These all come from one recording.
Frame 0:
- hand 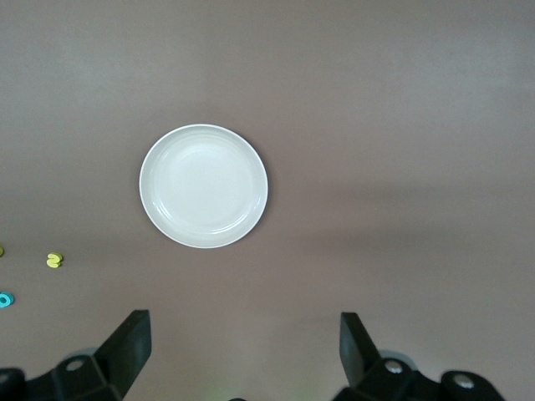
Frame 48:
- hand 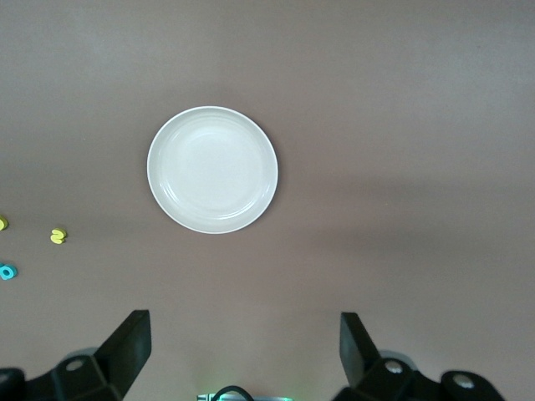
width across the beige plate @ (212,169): 7.9 in
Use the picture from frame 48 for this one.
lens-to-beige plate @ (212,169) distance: 20.2 in
